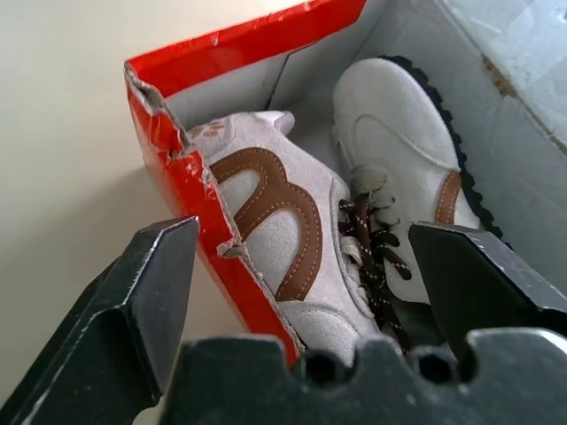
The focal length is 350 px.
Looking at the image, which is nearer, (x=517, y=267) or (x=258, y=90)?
(x=517, y=267)

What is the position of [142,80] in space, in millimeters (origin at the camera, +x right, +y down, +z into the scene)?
(-44, -43, 112)

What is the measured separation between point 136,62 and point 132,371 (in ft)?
0.299

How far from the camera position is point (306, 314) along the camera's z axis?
122 millimetres

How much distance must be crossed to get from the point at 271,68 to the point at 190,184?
0.082 metres

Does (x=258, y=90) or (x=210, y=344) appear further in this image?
(x=258, y=90)

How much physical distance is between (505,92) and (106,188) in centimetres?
18.7

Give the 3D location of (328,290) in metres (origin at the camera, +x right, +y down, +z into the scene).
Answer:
(0.018, 0.029, 0.128)

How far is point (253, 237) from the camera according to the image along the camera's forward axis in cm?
13.3

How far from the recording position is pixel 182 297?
0.084 meters

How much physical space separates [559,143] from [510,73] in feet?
0.117

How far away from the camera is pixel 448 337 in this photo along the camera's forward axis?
0.083 meters

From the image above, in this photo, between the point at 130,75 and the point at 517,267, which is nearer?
the point at 517,267

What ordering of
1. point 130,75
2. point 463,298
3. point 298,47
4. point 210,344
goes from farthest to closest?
point 298,47 → point 130,75 → point 463,298 → point 210,344

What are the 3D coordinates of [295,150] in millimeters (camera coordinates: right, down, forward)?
(7, -26, 147)

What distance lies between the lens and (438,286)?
0.285ft

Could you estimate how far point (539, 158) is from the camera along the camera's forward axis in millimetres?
148

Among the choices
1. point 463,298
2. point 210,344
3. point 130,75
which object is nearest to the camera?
point 210,344

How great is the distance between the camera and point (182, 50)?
11.6cm

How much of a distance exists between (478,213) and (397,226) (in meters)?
0.038

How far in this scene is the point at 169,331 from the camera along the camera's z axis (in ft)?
0.242

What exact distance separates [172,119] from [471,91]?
136mm

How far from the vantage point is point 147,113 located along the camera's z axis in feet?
0.355
